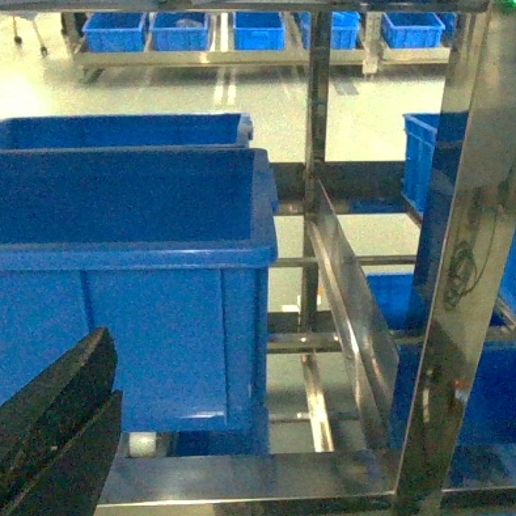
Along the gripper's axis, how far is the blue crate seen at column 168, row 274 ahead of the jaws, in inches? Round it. 9 inches
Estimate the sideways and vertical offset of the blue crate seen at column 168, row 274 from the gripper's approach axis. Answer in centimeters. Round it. left by 9 centimeters, down by 16 centimeters
